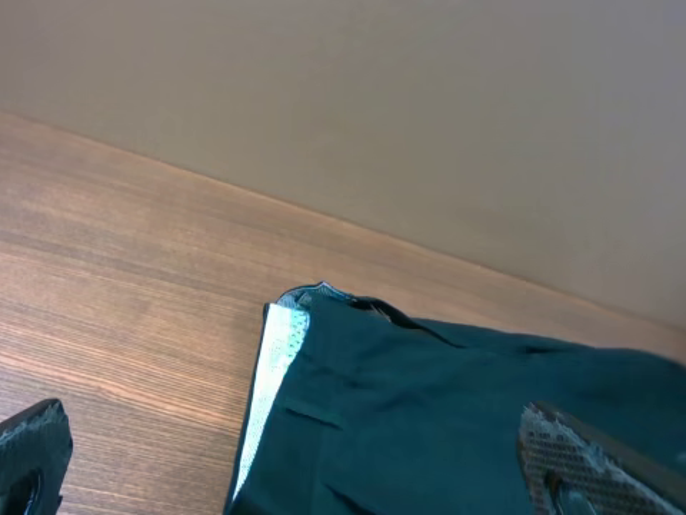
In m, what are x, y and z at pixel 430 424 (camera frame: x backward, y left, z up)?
(-0.340, -0.062, -0.120)

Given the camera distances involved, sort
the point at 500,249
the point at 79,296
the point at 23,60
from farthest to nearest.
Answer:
the point at 500,249
the point at 23,60
the point at 79,296

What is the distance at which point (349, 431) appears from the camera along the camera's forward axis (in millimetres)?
306

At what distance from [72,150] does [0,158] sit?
0.081m

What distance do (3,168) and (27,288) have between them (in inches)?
7.57

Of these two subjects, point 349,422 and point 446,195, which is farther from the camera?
point 446,195

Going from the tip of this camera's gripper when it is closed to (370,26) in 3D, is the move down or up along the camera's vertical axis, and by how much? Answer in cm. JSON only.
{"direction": "up", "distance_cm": 27.7}

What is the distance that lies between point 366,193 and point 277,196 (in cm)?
11.5

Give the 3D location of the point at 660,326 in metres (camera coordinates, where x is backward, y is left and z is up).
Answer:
(-0.735, -0.472, -0.104)

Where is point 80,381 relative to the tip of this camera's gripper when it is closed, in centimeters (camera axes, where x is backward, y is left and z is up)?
(-17.7, 15.2, -4.3)

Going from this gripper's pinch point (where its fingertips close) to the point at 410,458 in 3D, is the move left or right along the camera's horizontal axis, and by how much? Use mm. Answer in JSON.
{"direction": "right", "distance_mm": 54}

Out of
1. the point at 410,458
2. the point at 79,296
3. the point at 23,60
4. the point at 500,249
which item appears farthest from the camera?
the point at 500,249

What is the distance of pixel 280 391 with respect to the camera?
1.028ft

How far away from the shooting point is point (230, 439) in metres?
0.281

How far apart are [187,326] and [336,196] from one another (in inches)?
12.25

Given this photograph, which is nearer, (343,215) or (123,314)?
(123,314)

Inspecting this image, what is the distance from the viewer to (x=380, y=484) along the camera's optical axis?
0.284 meters

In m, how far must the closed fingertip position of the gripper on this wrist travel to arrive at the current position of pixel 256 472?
0.195

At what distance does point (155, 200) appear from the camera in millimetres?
487

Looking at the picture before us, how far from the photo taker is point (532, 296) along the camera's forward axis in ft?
2.121

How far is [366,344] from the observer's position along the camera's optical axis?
37.7 cm

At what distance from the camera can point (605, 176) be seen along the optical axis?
1.963 feet

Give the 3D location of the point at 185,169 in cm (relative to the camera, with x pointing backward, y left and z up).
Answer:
(-58.0, 20.3, 11.3)

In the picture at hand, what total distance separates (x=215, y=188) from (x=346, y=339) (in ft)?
0.975

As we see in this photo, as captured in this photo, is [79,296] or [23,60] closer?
[79,296]

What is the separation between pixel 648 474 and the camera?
6.8 cm

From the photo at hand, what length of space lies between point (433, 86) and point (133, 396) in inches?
17.33
